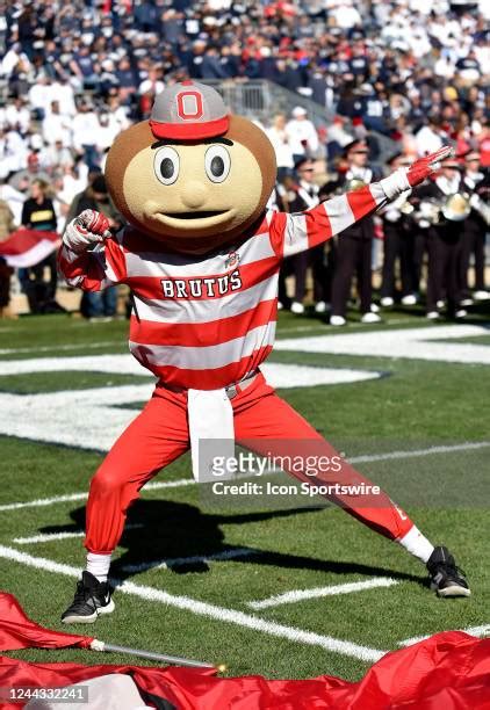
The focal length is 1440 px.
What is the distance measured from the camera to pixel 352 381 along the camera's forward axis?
1195cm

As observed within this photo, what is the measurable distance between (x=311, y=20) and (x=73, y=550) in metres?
29.4

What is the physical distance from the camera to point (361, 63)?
104 feet

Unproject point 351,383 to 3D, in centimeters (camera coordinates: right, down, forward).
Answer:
(87, 23, 1181)

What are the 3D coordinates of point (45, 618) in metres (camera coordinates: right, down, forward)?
(-0.78, 1.03, 5.62)

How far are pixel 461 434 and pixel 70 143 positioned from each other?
15.9 m

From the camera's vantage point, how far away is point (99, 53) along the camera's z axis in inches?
1125

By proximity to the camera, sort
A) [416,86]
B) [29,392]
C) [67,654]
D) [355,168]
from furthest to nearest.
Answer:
1. [416,86]
2. [355,168]
3. [29,392]
4. [67,654]

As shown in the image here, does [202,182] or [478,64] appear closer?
[202,182]

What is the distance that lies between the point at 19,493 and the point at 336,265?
9404 millimetres

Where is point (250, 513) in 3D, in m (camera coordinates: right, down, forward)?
(0.03, 0.81, 7.39)

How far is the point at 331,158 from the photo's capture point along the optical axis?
26609 mm

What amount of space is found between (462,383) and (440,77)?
2279cm

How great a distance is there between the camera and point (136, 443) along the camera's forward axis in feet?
18.7

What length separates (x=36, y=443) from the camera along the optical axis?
931 centimetres

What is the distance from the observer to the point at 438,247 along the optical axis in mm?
17922

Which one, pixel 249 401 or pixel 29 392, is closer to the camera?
pixel 249 401

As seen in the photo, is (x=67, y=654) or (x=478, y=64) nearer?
(x=67, y=654)

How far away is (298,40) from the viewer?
3294 centimetres

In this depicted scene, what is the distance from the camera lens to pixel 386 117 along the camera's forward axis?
2998 cm

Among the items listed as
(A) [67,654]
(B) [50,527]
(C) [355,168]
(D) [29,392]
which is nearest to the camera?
(A) [67,654]

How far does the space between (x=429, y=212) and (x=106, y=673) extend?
501 inches

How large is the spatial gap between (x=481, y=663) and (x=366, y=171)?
41.1ft
